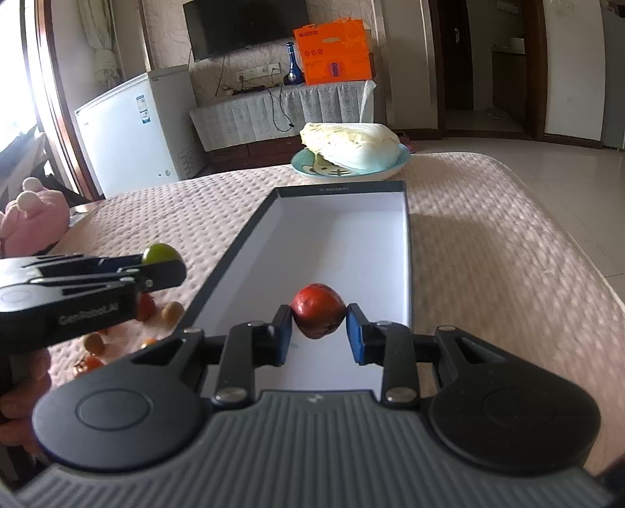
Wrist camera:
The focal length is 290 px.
Q1. A person stands in front of the camera, facing it. Which of their hands, right or left, is farther from the green tomato at (158, 253)?
A1. left

Q2. Would a left-to-right scan of this photo reach the green tomato at (158, 253) before the red fruit at (318, 315)?
A2. yes

